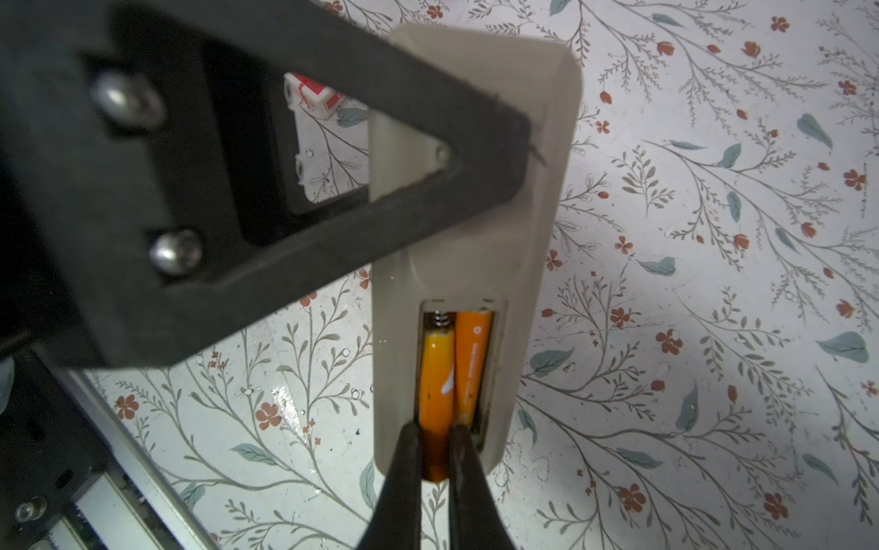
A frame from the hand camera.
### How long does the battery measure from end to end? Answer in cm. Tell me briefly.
Somewhere around 5.1 cm.

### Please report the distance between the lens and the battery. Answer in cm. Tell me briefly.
Approximately 8.8 cm.

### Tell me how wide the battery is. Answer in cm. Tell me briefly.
The battery: about 1.0 cm.

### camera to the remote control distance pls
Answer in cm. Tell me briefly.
The camera is 7.4 cm from the remote control.

